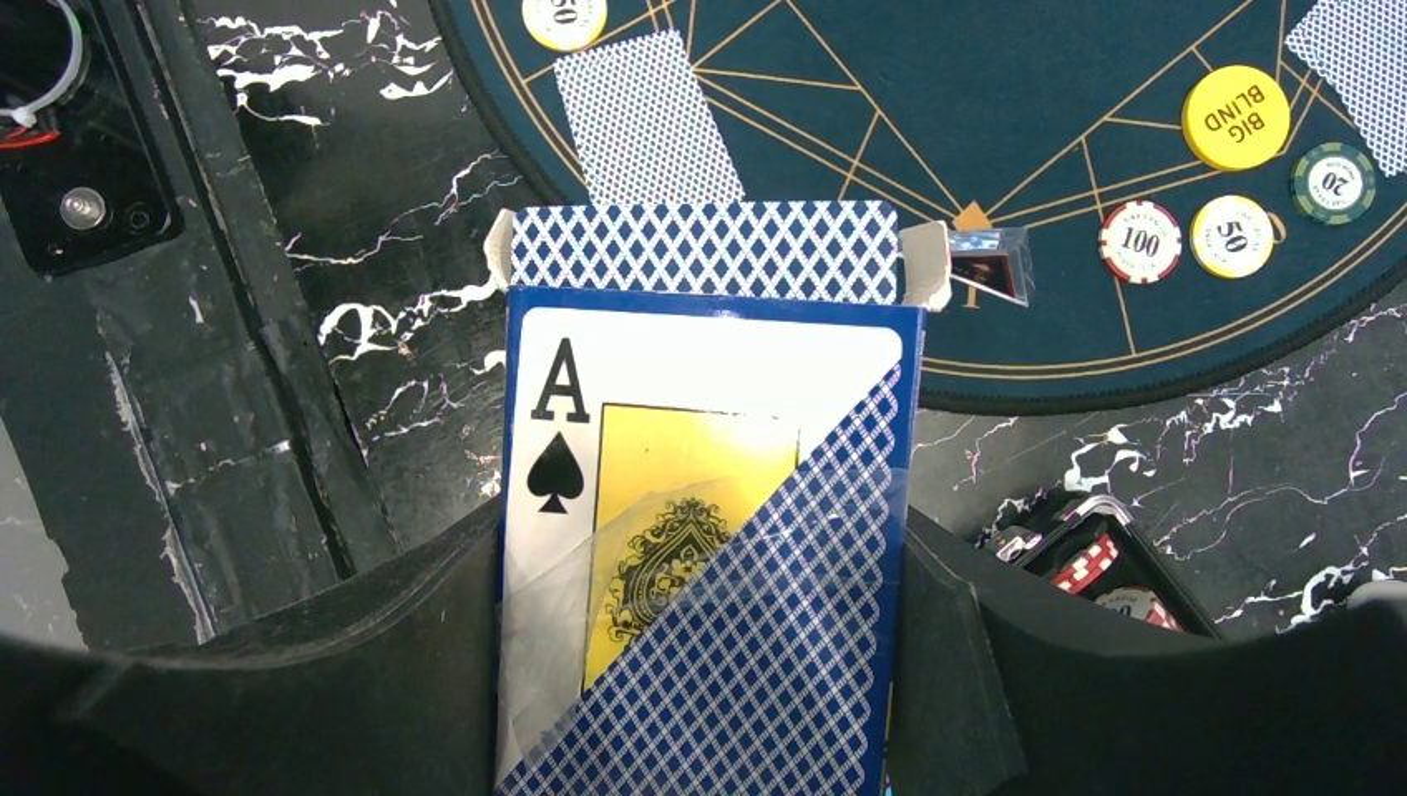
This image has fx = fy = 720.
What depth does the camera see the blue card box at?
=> About 11.0 cm.
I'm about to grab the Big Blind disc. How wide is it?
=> About 5.3 cm.
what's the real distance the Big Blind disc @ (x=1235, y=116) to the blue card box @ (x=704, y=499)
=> About 38.1 cm.
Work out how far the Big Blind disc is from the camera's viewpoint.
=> About 34.5 cm.
